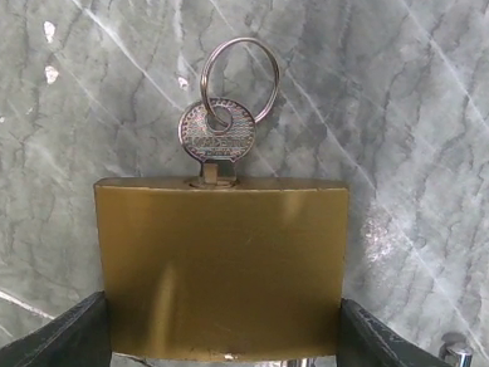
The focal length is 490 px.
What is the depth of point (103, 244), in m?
0.131
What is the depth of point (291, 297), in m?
0.134
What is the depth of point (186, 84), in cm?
13.2
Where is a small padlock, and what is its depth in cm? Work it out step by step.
Position in the image: (223, 265)
Edge pixels: (221, 45), (221, 360)
Apparent span = 360 - 45 = 315 px
Actual span ~ 8.5 cm
Distance = focal length * actual span / apparent span = 490 * 8.5 / 315 = 13.2 cm
